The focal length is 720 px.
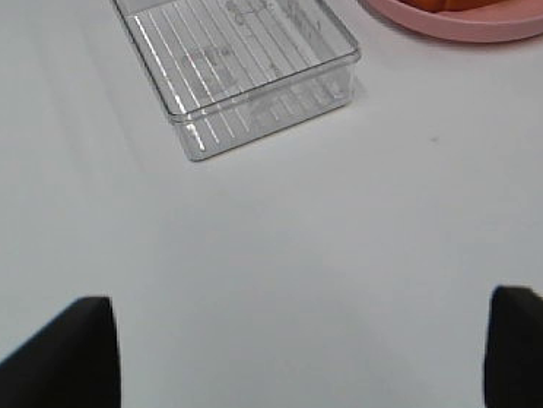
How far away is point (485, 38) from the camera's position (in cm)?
50.8

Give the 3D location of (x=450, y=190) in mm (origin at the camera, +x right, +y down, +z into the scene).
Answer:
(111, -8, 444)

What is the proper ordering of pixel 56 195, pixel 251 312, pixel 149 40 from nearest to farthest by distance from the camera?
pixel 251 312
pixel 56 195
pixel 149 40

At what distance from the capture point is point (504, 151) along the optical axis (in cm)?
46.0

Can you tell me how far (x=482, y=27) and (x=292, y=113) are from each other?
0.491 ft

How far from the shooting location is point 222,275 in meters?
0.422

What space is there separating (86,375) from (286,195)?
0.350 m

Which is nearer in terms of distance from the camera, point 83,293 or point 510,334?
point 510,334

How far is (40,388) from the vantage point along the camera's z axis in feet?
0.298

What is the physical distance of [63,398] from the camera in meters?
0.098

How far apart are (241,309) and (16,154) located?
20.0 cm

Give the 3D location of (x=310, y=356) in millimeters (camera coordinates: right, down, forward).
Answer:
(21, 80, 387)

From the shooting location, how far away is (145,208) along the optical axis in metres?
0.457

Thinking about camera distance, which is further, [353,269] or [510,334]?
[353,269]

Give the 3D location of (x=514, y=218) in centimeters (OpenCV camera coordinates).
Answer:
(14.5, 0.9, 42.8)

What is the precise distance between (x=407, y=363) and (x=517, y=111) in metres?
0.199

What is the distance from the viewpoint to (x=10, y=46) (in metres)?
0.564

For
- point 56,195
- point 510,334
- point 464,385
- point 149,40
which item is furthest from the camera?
point 149,40

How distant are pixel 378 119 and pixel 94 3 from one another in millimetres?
265

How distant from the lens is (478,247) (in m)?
0.418

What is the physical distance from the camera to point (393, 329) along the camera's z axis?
39.2 centimetres

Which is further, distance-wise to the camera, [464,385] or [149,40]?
[149,40]

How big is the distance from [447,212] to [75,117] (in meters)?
0.265
